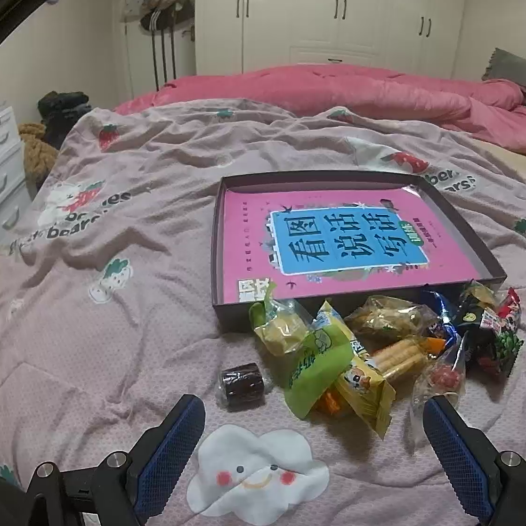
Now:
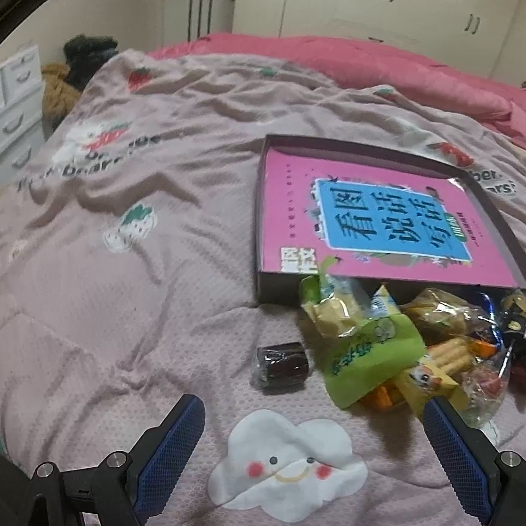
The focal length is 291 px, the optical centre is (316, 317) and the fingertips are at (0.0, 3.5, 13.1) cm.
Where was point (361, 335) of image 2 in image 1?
[307, 349]
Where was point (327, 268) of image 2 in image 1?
[272, 293]
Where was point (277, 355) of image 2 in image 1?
[233, 375]
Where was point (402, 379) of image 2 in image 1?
[340, 383]
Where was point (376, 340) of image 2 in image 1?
[318, 351]
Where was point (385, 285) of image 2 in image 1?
[329, 300]
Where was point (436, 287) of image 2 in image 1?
[382, 294]
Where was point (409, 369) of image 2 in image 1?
[344, 373]
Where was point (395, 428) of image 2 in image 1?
[354, 432]
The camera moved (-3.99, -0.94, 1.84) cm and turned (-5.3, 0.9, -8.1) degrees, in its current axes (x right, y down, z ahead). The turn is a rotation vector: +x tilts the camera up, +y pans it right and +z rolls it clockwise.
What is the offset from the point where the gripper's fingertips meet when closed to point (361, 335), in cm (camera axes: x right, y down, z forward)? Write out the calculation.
Same point in image 1: (307, 349)
Lens distortion: small
Without the rotation = (307, 349) rotated by (5.3, -0.9, 8.1) degrees = (300, 320)
Shift in x = 300 - 361 = -61 px
Pixels from centre = 300 - 316 = -16 px
Depth = (focal length × move right - pixels from centre × move ahead) / shift = (291 × (-3.99) - (-16) × 1.84) / (-61) = (-1161.09 - (-29.44)) / (-61) = -1131.65 / (-61) = 18.6 cm
Right of the camera = (x - centre x) × depth / focal length = (361 - 316) × 18.6 / 291 = 2.9 cm
Down from the camera = (y - centre y) × depth / focal length = (335 - 317) × 18.6 / 291 = 1.2 cm
Offset = (right, down, depth) - fingertips = (2.9, 1.2, 18.6) - (0.0, 3.5, 13.1) = (2.9, -2.3, 5.5) cm
Is that point where the fingertips would close? no
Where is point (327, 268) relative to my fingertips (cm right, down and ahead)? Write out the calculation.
Same point in image 1: (272, 293)
Lens distortion: small
Without the rotation = (272, 293) rotated by (5.3, -0.9, 8.1) degrees = (273, 259)
Shift in x = 273 - 327 = -54 px
Pixels from centre = 273 - 316 = -43 px
Depth = (focal length × move right - pixels from centre × move ahead) / shift = (291 × (-3.99) - (-43) × 1.84) / (-54) = (-1161.09 - (-79.12)) / (-54) = -1081.97 / (-54) = 20.0 cm
Right of the camera = (x - centre x) × depth / focal length = (327 - 316) × 20.0 / 291 = 0.8 cm
Down from the camera = (y - centre y) × depth / focal length = (268 - 317) × 20.0 / 291 = -3.4 cm
Offset = (right, down, depth) - fingertips = (0.8, -3.4, 20.0) - (0.0, 3.5, 13.1) = (0.8, -6.9, 6.9) cm
Is that point where the fingertips would close? no
